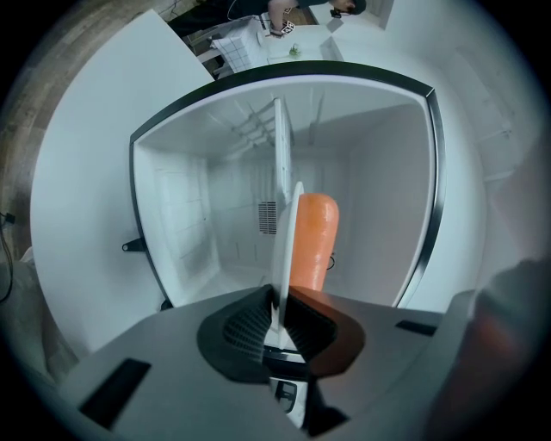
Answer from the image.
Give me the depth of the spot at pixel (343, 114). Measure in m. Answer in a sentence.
Relative to the camera, the spot at pixel (343, 114) sits at a depth of 0.124m.

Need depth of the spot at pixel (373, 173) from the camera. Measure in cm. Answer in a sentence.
Measured from the camera, the spot at pixel (373, 173) is 17.3cm away.

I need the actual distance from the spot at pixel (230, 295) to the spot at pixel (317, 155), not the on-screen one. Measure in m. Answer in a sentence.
The direct distance between the spot at pixel (230, 295) and the spot at pixel (317, 155) works out to 0.307m.

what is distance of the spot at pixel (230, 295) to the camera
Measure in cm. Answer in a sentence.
In this image, the depth of the spot at pixel (230, 295) is roughly 8.1cm.

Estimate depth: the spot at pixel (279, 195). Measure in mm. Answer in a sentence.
The distance between the lens and the spot at pixel (279, 195) is 132mm.

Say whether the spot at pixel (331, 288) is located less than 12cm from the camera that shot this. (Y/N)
N

